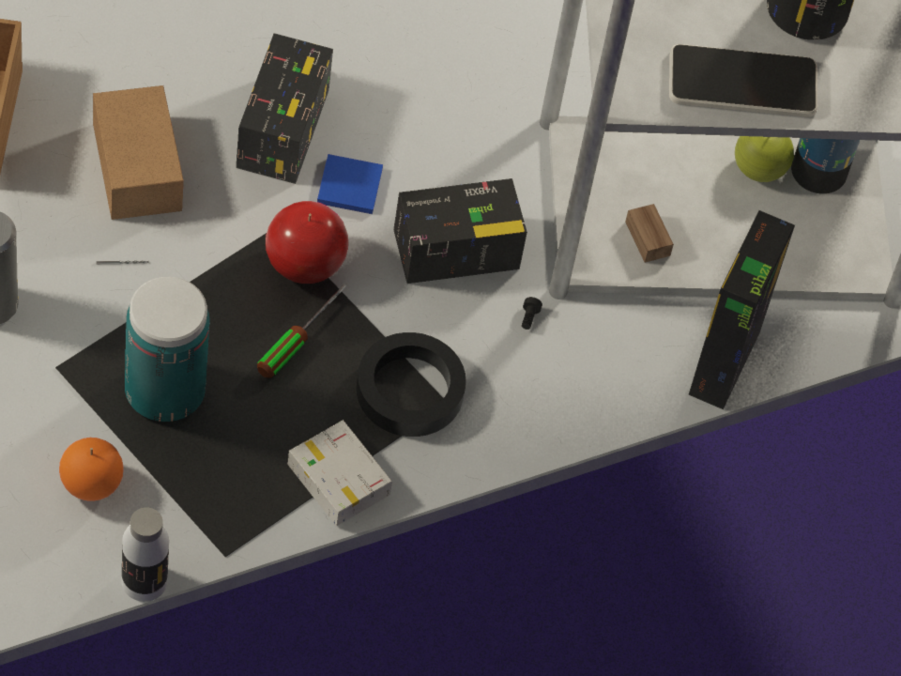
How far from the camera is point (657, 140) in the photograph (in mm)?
3401

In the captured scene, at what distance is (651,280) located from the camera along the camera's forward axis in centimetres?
330.4

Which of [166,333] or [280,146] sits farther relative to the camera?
[280,146]

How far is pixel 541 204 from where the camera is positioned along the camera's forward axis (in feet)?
11.018

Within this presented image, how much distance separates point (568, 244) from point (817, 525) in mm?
999

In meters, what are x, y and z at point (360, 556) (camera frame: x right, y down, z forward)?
(-0.111, 0.270, 4.002)

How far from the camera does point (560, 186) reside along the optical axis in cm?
335.7

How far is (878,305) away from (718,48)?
37.7 centimetres

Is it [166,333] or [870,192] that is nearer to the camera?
[166,333]

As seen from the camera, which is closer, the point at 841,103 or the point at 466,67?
the point at 841,103

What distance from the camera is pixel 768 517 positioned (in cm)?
408.9

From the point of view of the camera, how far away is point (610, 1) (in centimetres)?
314.0

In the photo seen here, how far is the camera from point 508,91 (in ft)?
11.264

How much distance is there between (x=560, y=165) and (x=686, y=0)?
291 millimetres

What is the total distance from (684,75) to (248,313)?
509 mm

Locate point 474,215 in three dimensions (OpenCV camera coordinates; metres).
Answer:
(0.024, -0.124, 3.258)

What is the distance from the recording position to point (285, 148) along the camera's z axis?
3294 millimetres
